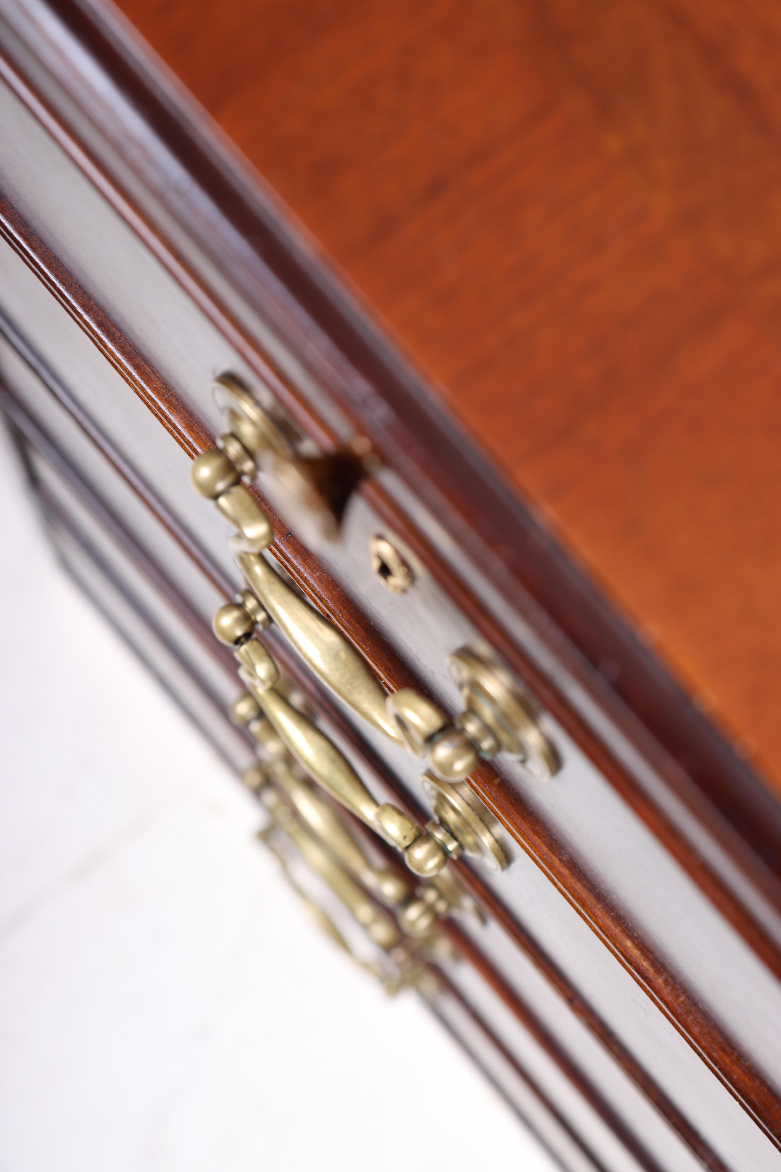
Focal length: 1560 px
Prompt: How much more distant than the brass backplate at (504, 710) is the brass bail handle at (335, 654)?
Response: Around 55 millimetres

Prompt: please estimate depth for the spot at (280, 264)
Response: Around 295 millimetres

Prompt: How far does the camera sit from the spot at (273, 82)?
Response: Around 296 millimetres

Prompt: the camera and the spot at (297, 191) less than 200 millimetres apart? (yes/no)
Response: No

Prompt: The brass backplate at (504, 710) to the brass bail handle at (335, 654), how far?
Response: Around 66 millimetres

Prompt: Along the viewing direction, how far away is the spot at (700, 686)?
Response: Around 281 millimetres

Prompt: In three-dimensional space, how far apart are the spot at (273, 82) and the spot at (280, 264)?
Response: Around 35 millimetres

